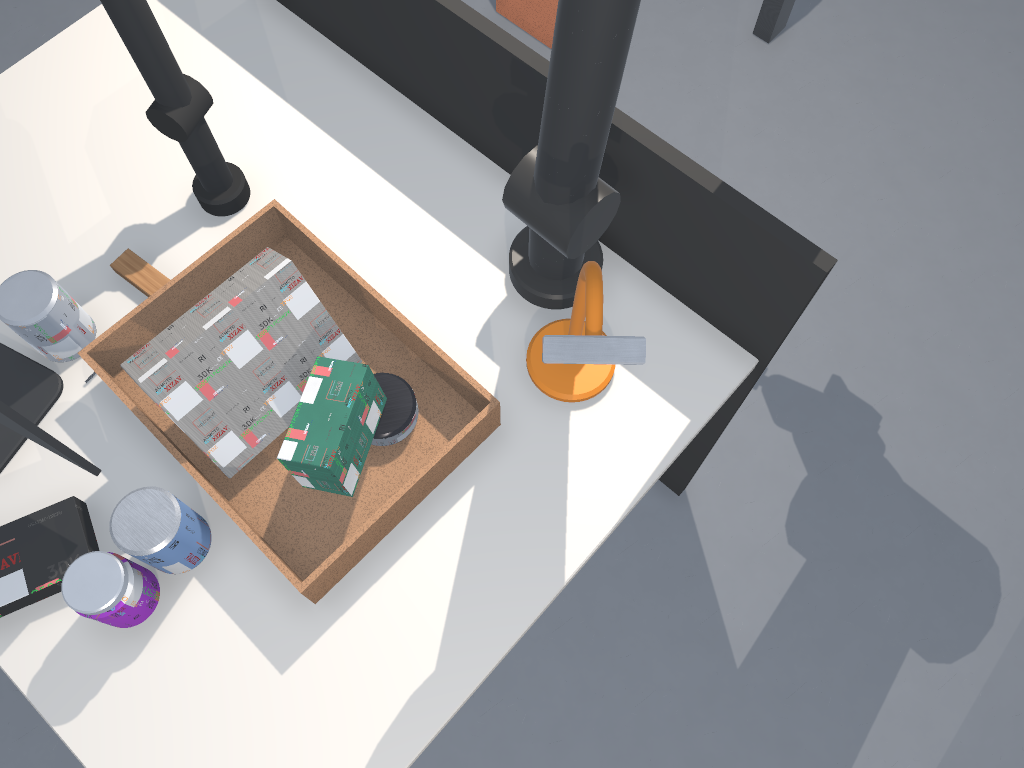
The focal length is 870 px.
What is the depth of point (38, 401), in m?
1.06
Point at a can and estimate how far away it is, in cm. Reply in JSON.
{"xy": [160, 530], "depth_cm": 90.2}
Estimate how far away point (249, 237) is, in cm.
110.5
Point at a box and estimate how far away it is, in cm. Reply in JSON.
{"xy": [333, 426], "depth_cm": 92.5}
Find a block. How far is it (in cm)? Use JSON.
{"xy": [139, 273], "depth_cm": 112.3}
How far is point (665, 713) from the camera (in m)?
1.51
